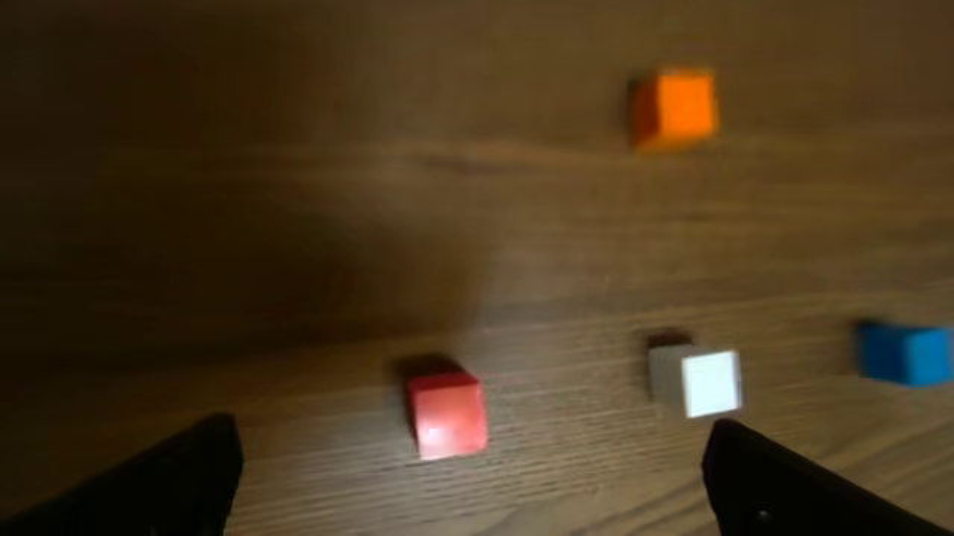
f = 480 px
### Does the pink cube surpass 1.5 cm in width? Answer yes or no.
Yes.

